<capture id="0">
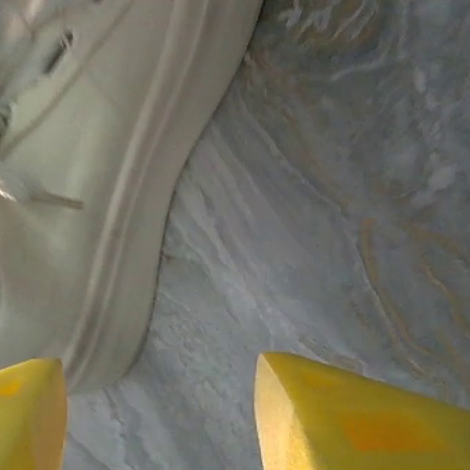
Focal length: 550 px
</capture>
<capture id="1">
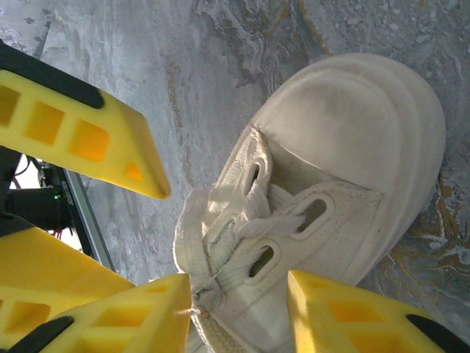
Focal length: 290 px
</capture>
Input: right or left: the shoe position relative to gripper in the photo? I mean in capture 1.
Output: right
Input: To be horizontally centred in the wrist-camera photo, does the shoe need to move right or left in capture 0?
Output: right
